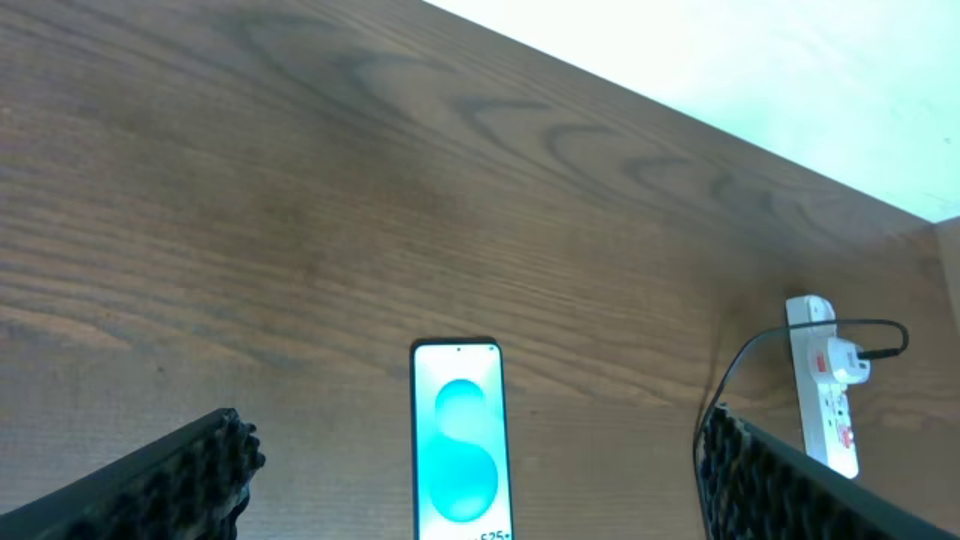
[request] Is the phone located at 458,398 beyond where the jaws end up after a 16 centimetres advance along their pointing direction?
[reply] yes
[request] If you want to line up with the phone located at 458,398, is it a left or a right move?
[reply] left
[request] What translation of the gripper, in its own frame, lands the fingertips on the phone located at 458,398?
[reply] left by 1.9 centimetres, down by 17.7 centimetres and forward by 21.8 centimetres
